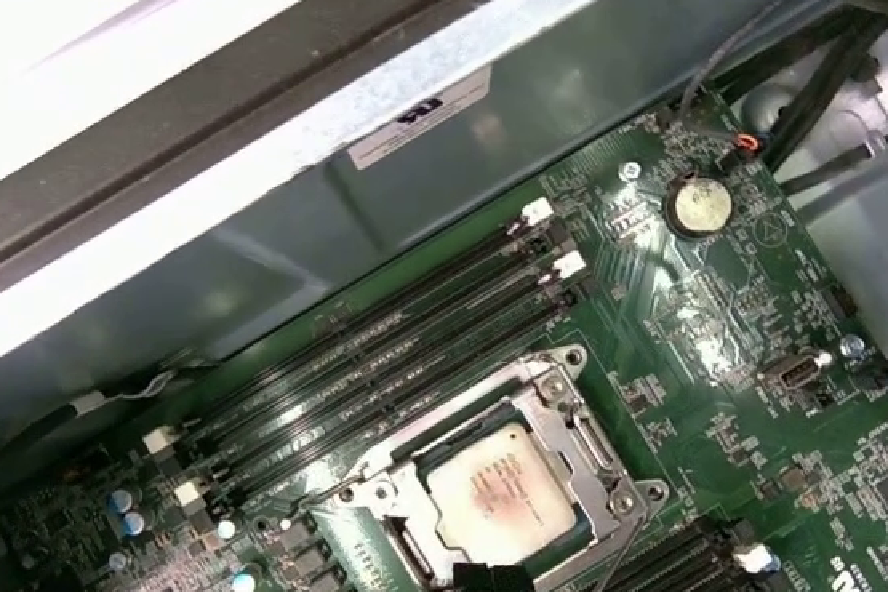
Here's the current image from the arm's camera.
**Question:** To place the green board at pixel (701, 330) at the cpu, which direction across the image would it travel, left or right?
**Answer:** Left

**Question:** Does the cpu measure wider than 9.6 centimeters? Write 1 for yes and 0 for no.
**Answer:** 0

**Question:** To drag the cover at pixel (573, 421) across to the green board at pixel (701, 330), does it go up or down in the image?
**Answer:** Up

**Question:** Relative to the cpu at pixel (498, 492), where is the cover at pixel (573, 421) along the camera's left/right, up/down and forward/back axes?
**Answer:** 2.6 centimeters to the right, 2.4 centimeters up and 0.3 centimeters forward

